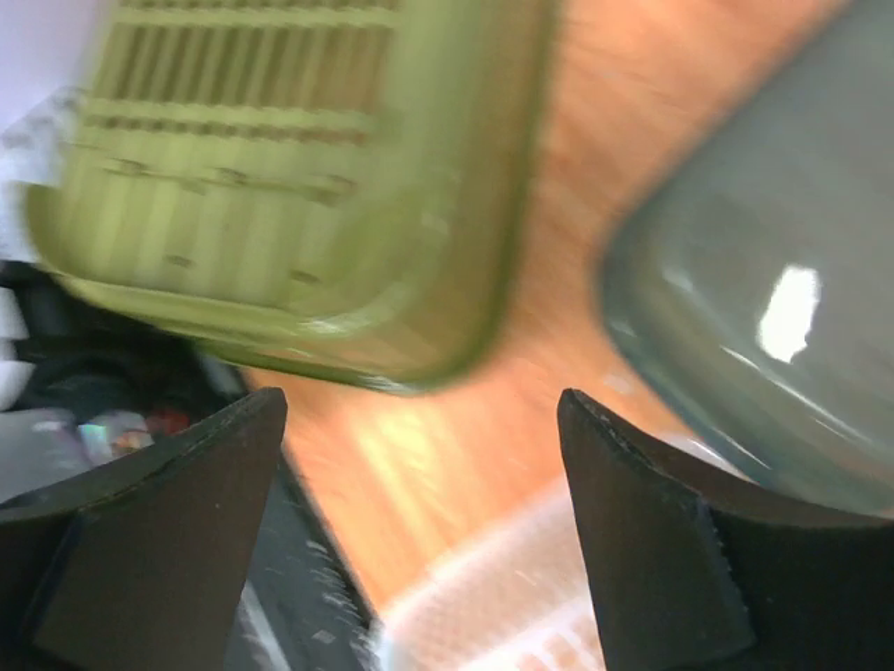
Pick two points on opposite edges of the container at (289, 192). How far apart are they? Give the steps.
True size ≈ 28.2 cm
Edge pixels: (76, 132), (523, 202)
Apparent size = sqrt((523 - 76)^2 + (202 - 132)^2) = 452 px
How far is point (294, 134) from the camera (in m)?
0.27
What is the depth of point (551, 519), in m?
0.35
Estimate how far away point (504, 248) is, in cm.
37.8
